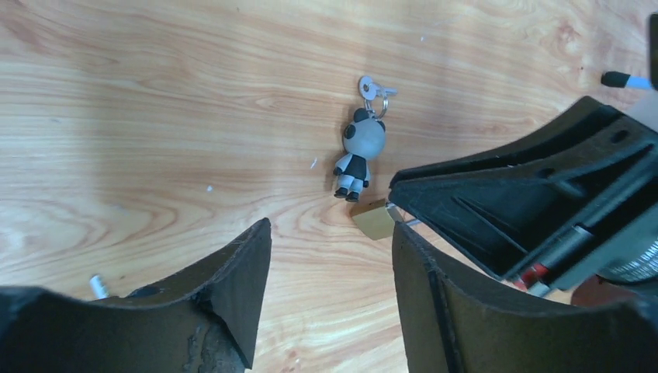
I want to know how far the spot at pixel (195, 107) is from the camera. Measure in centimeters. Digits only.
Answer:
16.5
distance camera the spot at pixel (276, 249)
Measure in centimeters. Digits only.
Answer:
20.5
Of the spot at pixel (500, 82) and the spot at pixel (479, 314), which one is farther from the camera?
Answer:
spot at pixel (500, 82)
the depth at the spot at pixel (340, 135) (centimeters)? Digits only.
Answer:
21.8
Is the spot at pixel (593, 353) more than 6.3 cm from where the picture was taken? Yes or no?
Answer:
no
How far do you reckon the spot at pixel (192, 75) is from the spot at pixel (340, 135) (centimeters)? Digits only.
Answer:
9.4
